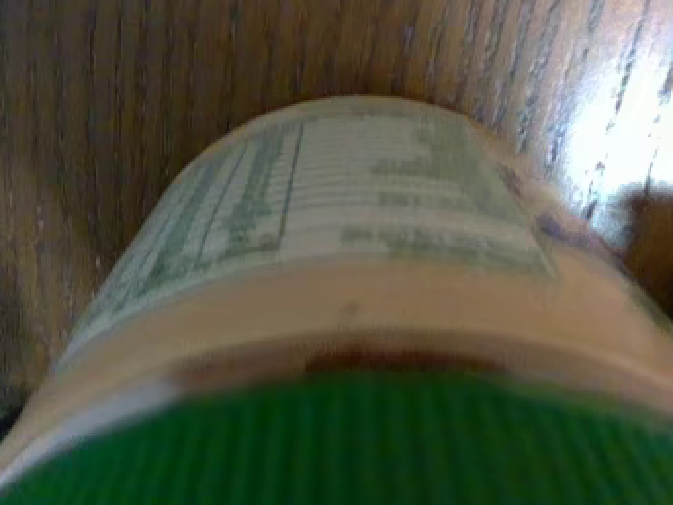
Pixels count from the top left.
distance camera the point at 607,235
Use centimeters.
10.2 centimeters
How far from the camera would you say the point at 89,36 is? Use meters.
0.090 meters
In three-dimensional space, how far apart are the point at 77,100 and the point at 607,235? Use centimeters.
8.5 centimeters
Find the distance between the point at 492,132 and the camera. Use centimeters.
9.4 centimeters
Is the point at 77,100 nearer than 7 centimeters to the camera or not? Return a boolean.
false
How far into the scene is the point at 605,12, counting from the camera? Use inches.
3.4 inches
